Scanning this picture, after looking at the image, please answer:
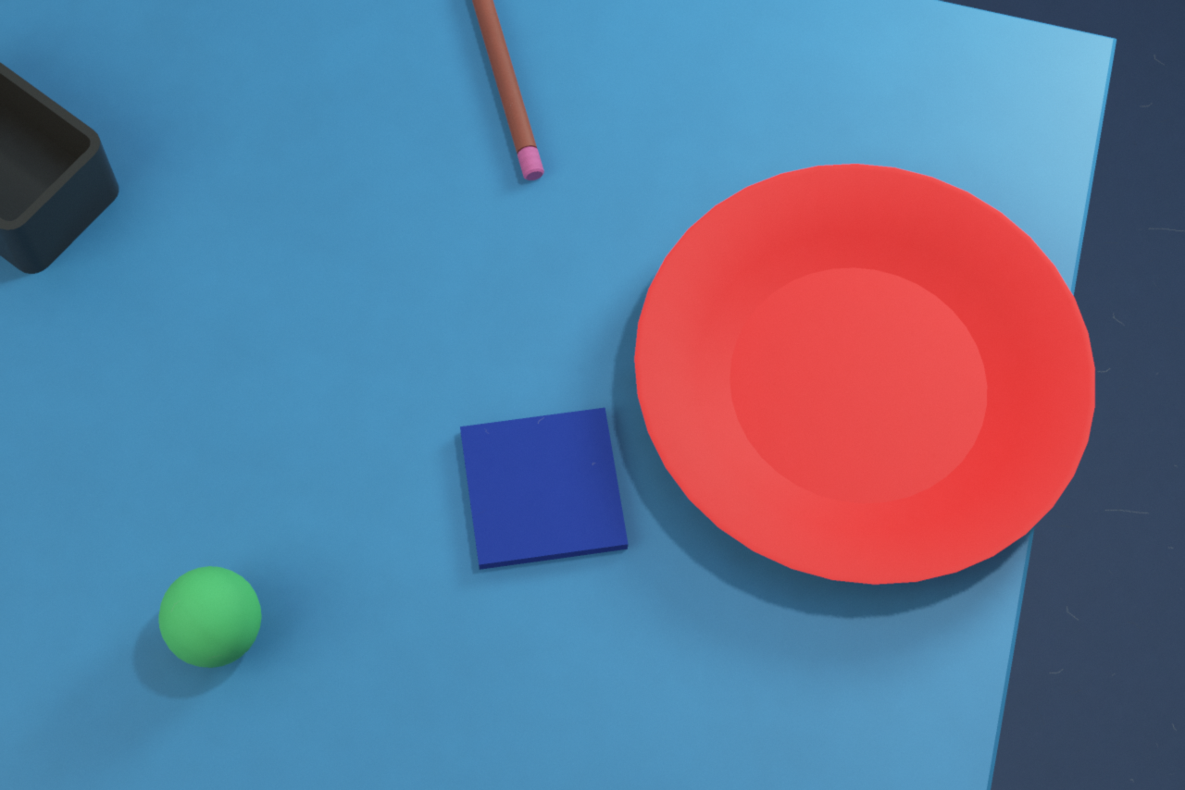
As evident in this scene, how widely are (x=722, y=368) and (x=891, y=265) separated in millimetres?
97

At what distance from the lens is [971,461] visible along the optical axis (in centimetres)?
89.3

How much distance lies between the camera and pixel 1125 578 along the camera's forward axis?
5.357ft

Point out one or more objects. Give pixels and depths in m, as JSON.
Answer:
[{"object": "plate", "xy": [865, 374], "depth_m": 0.910}]

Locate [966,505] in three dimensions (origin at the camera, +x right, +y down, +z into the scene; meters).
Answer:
(0.166, 0.049, 0.878)

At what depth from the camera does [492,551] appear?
869mm

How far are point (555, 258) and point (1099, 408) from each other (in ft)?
2.90

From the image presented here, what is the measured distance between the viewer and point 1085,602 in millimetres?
1624

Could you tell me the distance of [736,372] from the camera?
2.984ft

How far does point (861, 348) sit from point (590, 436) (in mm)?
134

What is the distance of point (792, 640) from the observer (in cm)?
86.3

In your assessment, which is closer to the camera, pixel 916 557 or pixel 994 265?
pixel 916 557

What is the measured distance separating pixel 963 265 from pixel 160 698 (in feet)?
1.36

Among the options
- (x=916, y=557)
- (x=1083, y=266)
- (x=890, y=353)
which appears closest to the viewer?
(x=916, y=557)

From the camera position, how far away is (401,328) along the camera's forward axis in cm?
91.9

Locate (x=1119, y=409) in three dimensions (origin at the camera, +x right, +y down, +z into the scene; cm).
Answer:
(45.1, 1.2, 169.4)

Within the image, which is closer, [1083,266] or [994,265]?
[994,265]

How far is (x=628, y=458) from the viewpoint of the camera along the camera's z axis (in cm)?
89.6
